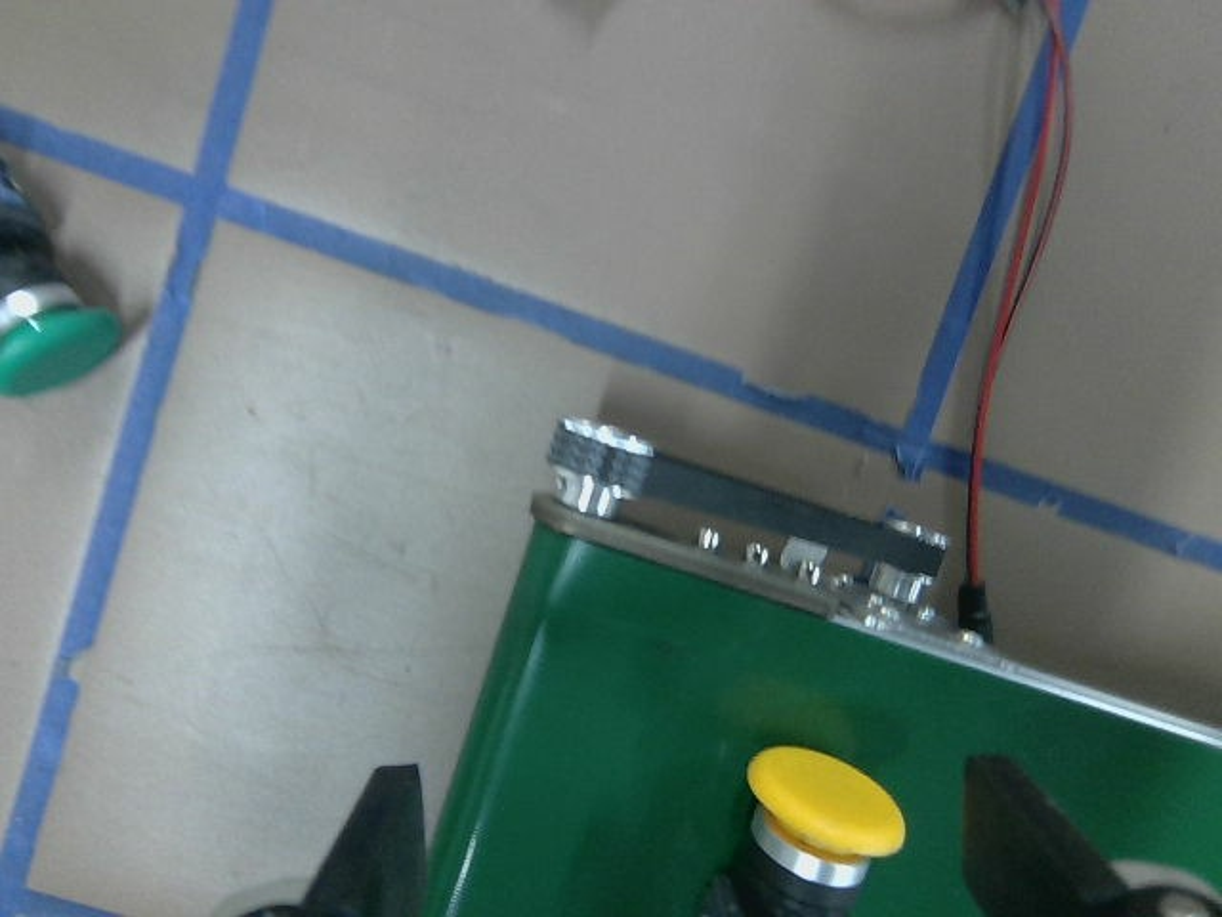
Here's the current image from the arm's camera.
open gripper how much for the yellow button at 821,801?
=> 0.9 inches
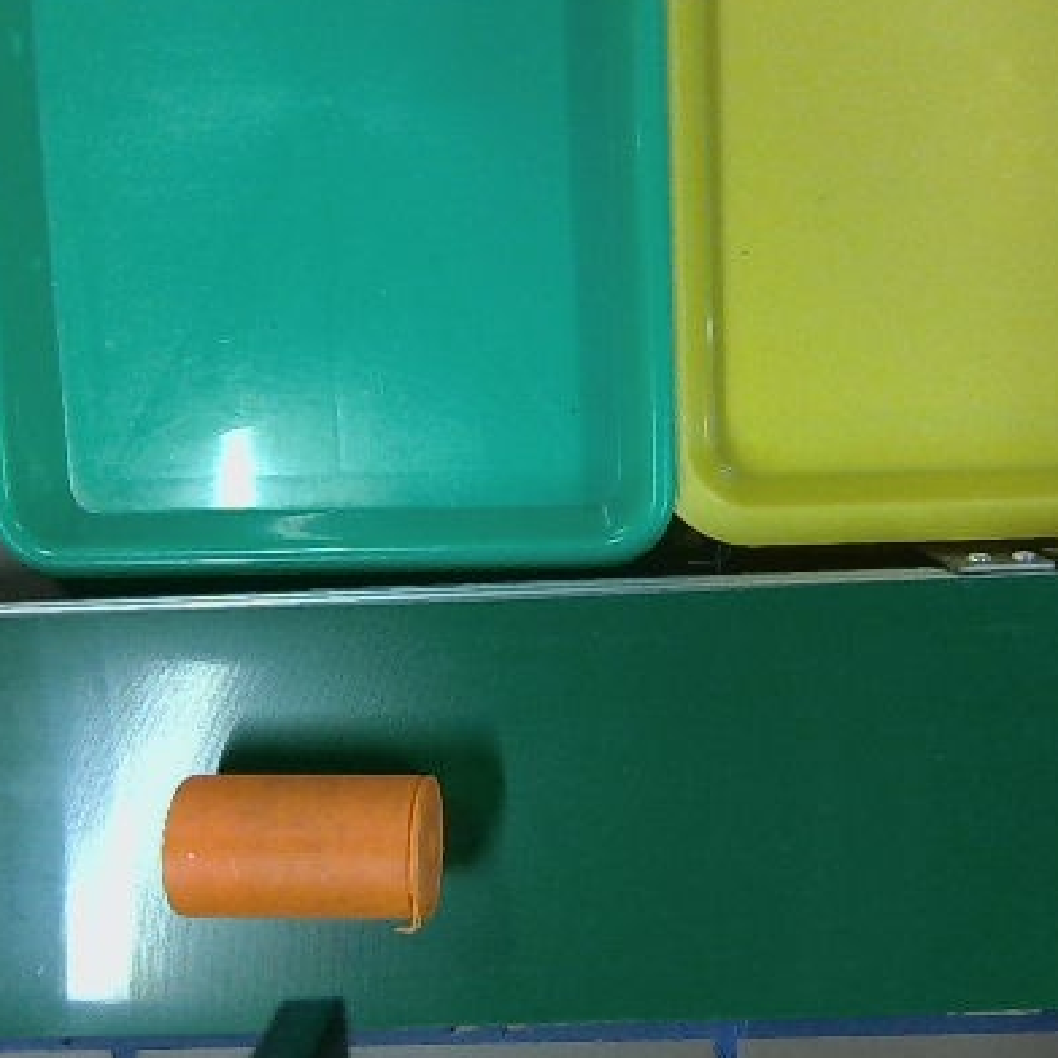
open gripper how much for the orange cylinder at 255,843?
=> 1.8 inches
